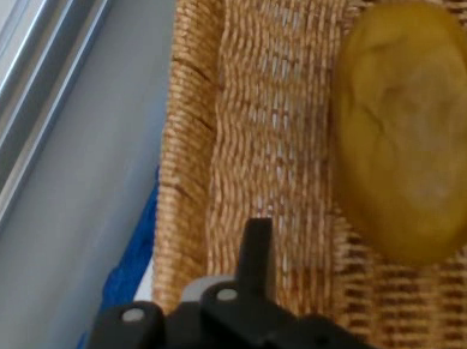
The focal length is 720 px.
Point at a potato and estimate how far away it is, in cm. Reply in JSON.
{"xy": [412, 125], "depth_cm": 23.6}
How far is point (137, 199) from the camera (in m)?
0.58
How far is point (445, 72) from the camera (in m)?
0.24
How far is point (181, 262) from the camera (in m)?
0.24
